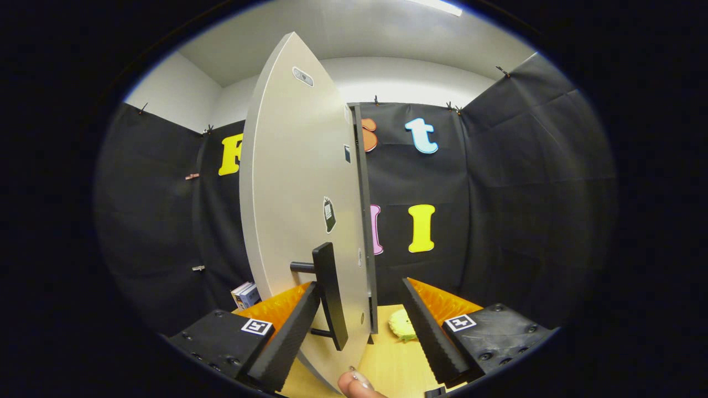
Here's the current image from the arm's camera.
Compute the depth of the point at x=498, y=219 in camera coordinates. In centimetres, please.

Roughly 71.8 cm from the viewpoint.

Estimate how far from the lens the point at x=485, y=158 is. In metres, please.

About 0.773 m from the camera.

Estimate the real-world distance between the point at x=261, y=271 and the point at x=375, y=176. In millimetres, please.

Approximately 855 mm.

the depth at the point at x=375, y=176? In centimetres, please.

Somewhere near 91.7 cm.

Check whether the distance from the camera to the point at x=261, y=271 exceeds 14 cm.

Nope

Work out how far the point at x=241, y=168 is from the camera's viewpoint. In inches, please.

About 4.3 in from the camera.

